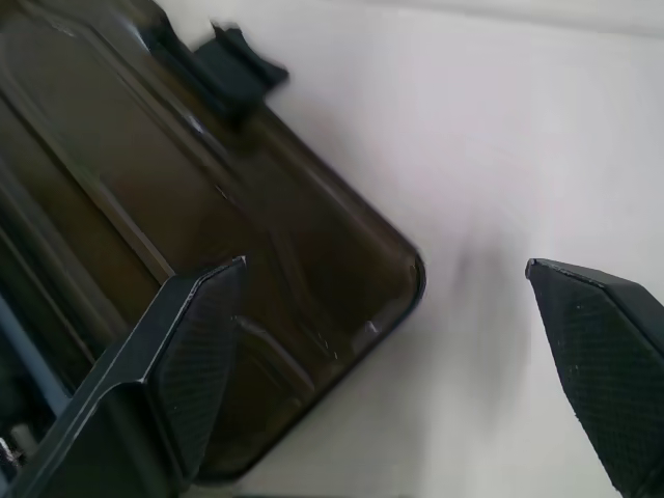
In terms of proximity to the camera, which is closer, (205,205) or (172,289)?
(172,289)

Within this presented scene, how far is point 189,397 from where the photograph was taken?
68mm

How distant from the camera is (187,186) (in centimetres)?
11.3

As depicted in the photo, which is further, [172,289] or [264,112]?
[264,112]

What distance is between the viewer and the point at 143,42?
0.14 meters

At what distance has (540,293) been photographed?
0.10m

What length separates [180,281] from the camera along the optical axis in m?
0.08

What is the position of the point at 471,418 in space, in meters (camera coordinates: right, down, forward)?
(0.038, 0.045, 0.107)

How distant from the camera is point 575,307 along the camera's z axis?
0.262ft

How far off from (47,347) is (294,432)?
6.3cm

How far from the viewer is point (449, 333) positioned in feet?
0.37

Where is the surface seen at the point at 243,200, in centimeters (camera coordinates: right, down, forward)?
(-2.3, -1.3, 11.2)

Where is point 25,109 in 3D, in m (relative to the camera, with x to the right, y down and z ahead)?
(-0.098, -0.045, 0.131)

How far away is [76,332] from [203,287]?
4.7 centimetres

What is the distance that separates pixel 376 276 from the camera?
0.10 metres

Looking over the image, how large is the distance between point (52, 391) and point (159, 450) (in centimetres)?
5.1

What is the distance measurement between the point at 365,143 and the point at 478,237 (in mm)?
46

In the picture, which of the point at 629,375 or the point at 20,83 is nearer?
the point at 629,375

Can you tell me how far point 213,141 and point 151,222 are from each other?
3.0 centimetres

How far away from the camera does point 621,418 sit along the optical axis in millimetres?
67
